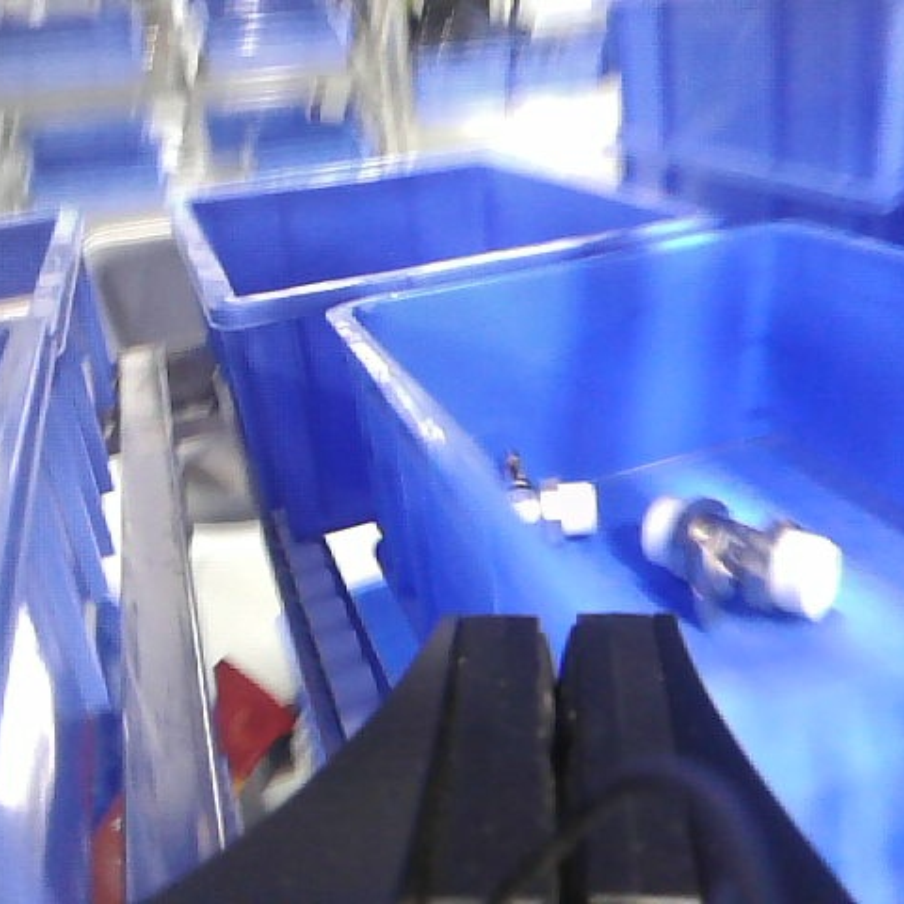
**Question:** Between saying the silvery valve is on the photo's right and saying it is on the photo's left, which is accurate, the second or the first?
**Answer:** the first

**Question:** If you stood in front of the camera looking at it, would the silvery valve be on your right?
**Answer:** no

